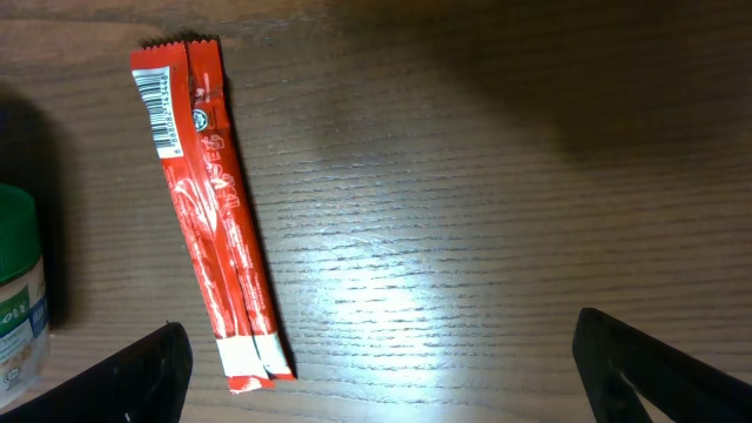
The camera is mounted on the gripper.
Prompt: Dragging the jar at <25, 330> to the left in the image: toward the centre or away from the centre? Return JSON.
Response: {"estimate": "away from the centre"}

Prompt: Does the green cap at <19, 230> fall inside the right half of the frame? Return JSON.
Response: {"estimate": "no"}

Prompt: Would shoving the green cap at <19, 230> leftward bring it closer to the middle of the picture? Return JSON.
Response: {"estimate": "no"}

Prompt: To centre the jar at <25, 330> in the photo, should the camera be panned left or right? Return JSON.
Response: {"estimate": "left"}

